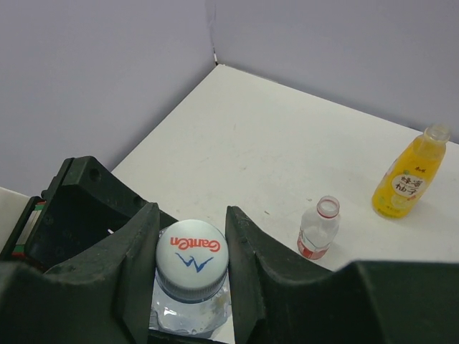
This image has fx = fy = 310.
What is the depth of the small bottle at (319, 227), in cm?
47.4
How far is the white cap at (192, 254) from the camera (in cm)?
12.3
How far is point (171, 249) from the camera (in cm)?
12.5
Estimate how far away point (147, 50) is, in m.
0.747
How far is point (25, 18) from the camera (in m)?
0.517
